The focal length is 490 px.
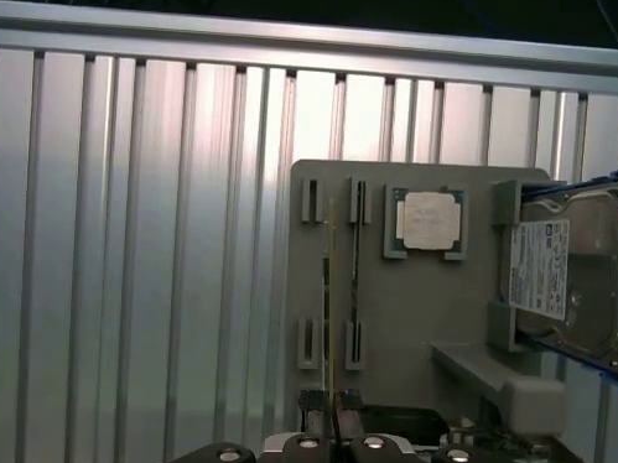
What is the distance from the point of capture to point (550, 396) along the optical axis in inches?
9.91

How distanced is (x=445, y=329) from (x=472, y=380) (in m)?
0.080

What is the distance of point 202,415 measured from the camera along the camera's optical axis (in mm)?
382

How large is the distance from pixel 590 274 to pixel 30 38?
0.431m

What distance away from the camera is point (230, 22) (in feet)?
1.283

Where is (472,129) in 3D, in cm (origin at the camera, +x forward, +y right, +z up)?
(40.0, 13.2, 8.2)

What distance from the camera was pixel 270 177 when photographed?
391mm

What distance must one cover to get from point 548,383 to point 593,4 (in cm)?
139.6

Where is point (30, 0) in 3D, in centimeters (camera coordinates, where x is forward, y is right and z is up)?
(124.3, -70.9, 58.8)

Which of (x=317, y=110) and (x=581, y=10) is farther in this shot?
(x=581, y=10)

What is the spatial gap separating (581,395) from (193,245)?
0.345 metres

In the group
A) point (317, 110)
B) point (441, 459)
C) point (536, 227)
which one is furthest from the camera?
point (317, 110)

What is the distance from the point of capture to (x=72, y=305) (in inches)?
14.99

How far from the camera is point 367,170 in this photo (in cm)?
38.8

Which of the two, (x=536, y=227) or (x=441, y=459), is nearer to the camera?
(x=441, y=459)

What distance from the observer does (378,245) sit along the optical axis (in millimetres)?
385

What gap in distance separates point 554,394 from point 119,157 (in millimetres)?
341

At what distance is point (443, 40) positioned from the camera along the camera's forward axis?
400 mm

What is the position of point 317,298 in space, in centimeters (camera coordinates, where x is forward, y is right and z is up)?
(38.1, 0.7, -5.3)

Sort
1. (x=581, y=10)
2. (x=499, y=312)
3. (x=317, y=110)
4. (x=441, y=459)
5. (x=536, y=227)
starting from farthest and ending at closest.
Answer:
(x=581, y=10), (x=317, y=110), (x=499, y=312), (x=536, y=227), (x=441, y=459)

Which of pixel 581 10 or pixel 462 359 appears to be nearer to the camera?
pixel 462 359

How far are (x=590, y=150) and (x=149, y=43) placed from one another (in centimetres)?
36.7

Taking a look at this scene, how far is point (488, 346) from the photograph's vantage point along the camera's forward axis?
15.23 inches
